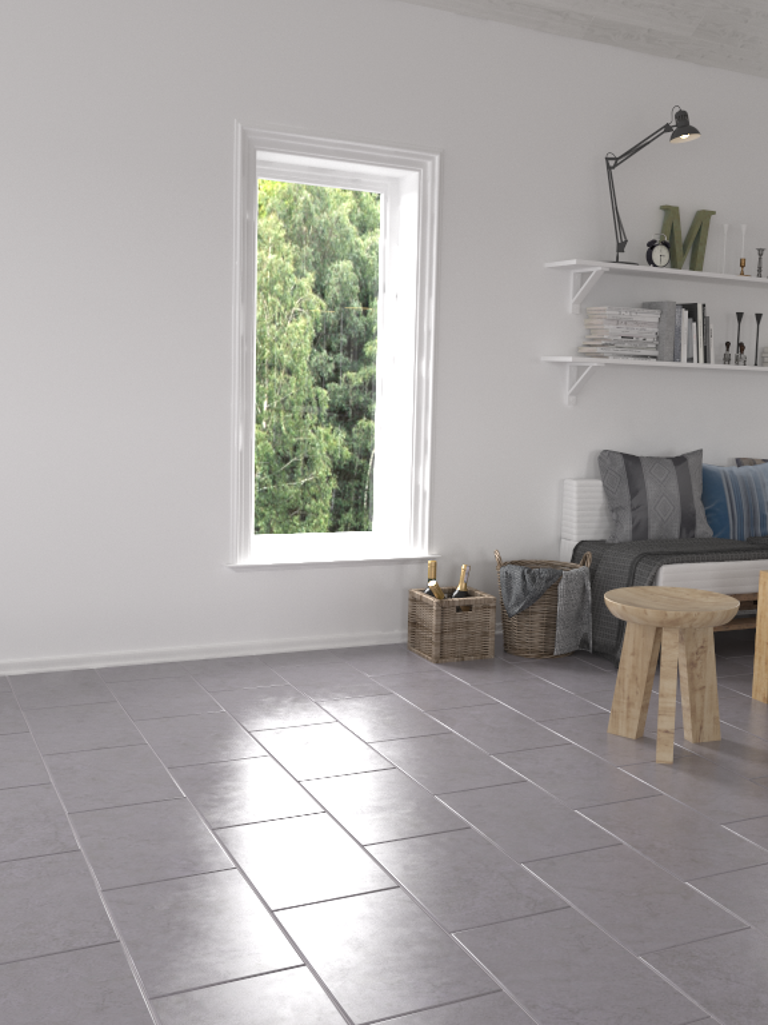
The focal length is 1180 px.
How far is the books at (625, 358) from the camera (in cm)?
538.7
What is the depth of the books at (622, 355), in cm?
537.5
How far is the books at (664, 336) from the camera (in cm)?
543.1
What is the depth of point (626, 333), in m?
5.373
